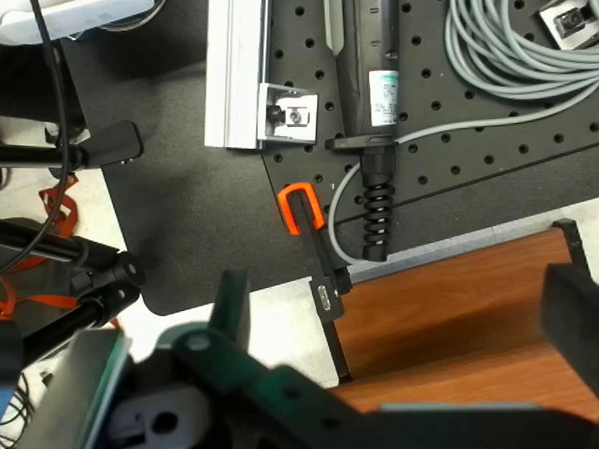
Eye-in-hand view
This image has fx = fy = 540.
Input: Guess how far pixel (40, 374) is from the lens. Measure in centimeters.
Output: 136.7 centimeters.
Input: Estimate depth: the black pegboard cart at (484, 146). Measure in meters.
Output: 0.420 meters.
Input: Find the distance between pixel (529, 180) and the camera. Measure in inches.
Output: 16.6 inches.
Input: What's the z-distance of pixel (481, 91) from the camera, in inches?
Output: 16.7 inches.
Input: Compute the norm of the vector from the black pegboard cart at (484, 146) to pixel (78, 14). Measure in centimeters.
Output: 30.0 centimeters.
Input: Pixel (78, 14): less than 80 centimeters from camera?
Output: Yes.
